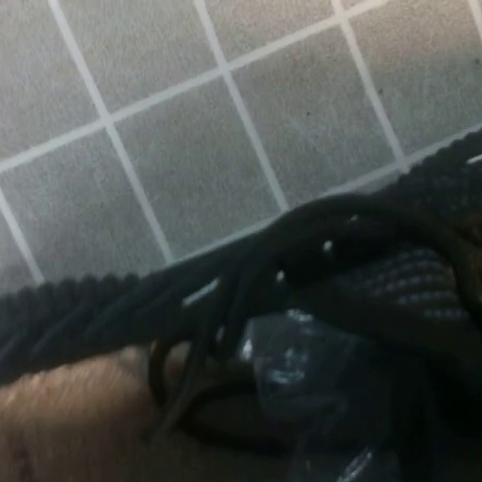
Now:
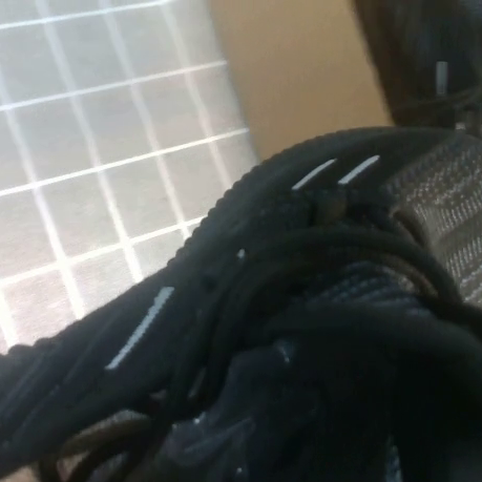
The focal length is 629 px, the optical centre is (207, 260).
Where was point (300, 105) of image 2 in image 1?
out of view
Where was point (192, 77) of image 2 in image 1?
out of view
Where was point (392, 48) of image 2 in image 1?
out of view
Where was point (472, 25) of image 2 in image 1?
out of view
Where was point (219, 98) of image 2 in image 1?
out of view
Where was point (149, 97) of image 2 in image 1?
out of view
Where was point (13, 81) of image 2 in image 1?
out of view
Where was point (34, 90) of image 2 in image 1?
out of view
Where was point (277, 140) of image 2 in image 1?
out of view
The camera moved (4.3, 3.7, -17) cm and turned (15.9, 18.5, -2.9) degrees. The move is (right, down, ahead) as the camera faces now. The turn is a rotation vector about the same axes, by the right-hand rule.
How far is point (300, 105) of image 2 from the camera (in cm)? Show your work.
In image 1: out of view, so can't triangulate
Estimated depth: about 35.9 cm
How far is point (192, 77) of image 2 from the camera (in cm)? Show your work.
In image 1: out of view, so can't triangulate
Estimated depth: about 41.3 cm
